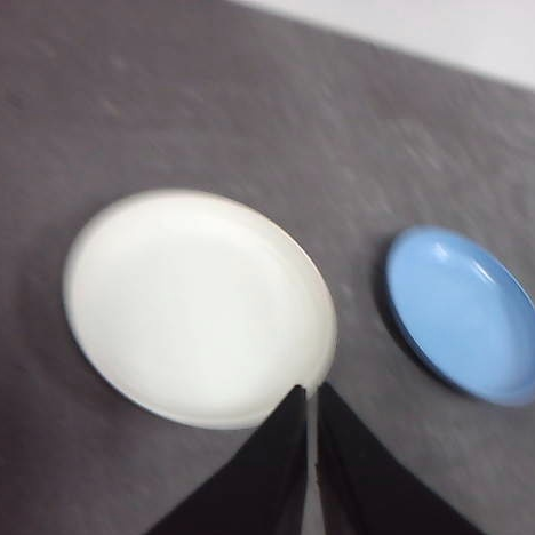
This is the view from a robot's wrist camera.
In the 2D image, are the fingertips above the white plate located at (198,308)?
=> No.
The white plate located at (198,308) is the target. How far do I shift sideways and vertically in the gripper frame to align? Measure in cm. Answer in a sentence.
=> It's 9.0 cm left and 9.5 cm down in the gripper's frame.
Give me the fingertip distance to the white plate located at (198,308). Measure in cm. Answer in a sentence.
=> It measures 29.6 cm.
